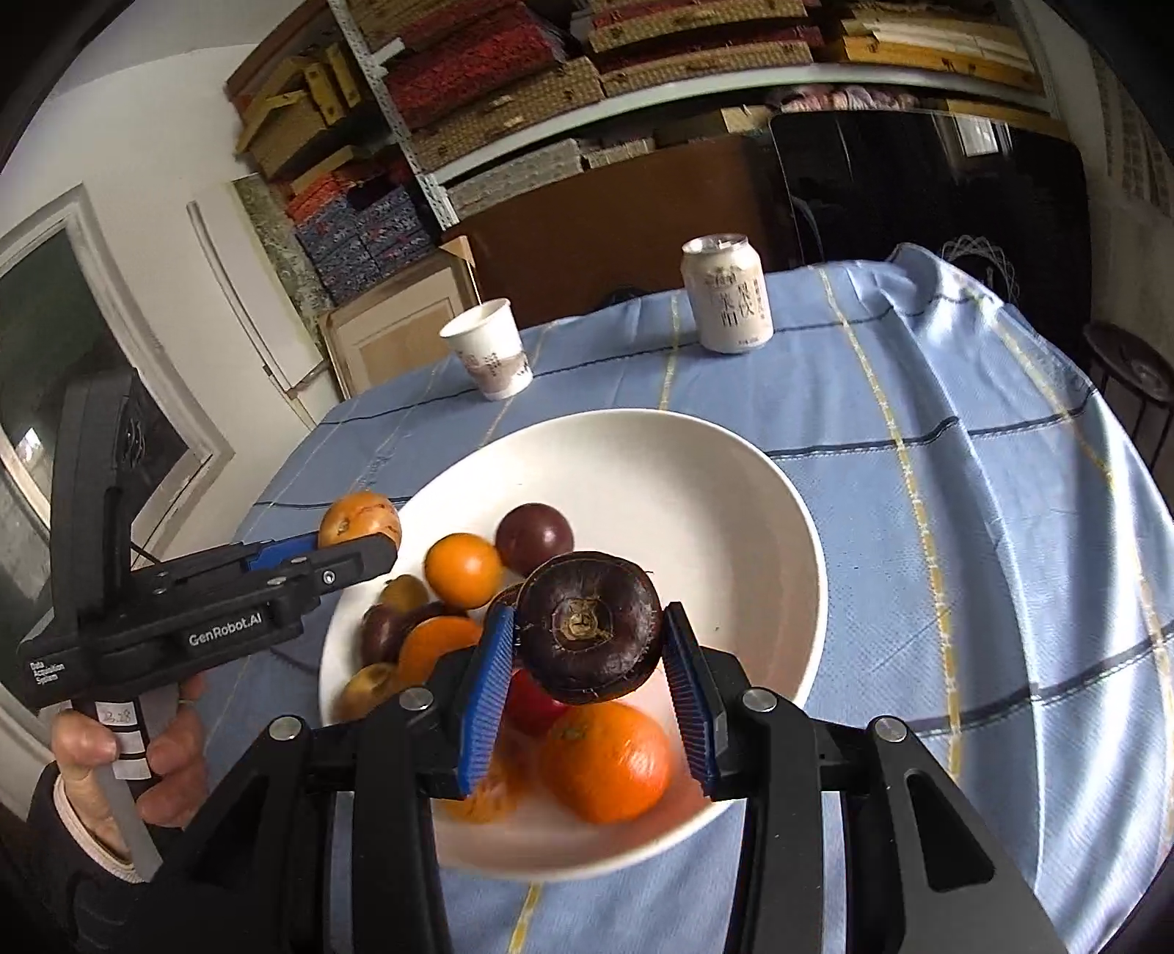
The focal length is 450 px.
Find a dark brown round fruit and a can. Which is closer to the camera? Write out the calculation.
Dark brown round fruit: at (588, 610), depth ≈ 11.7 cm
Can: at (723, 276), depth ≈ 29.7 cm
Compare the depths: 11.7 < 29.7
Closer: dark brown round fruit
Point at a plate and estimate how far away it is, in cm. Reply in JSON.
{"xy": [666, 492], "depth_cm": 24.9}
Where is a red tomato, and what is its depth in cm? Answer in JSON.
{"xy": [532, 710], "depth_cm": 15.8}
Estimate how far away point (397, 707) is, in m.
0.073
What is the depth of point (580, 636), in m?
0.114
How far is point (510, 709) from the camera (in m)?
0.162
